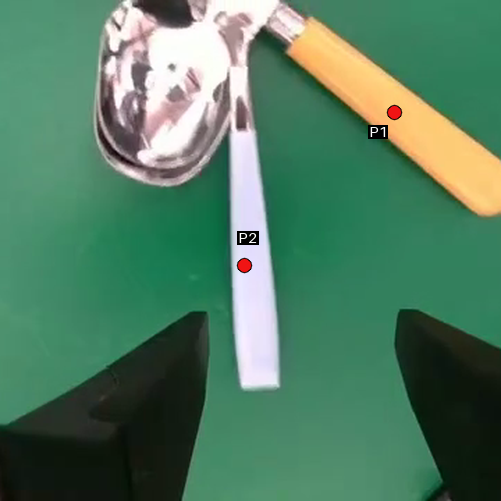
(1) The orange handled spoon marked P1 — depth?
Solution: About 14.6 centimetres.
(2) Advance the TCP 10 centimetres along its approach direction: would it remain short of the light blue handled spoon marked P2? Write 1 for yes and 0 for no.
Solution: 0
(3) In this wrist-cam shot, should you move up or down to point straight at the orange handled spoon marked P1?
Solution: Up, toward the orange handled spoon marked P1.
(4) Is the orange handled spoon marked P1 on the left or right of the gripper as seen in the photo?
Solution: My answer: right.
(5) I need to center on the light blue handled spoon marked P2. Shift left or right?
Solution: The light blue handled spoon marked P2? left.
